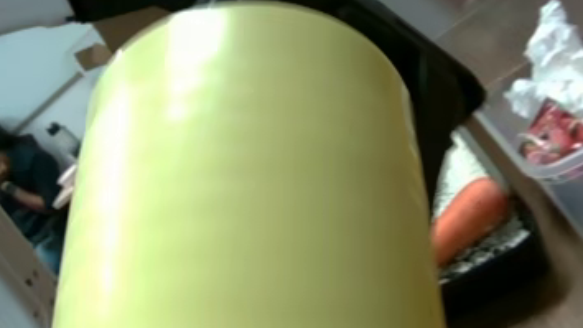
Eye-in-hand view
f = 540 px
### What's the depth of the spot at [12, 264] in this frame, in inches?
15.5

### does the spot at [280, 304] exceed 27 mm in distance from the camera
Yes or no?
Yes

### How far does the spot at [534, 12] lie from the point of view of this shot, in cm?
57.7

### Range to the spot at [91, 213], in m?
0.080

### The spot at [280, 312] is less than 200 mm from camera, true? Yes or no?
Yes

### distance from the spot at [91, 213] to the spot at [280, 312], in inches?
1.3

